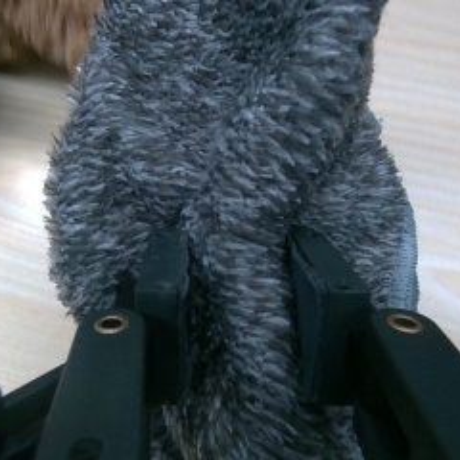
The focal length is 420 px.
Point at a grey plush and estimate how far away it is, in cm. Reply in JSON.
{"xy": [225, 144], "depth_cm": 9.5}
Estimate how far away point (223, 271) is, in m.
0.090
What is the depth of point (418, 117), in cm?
23.7
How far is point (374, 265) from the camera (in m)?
0.106
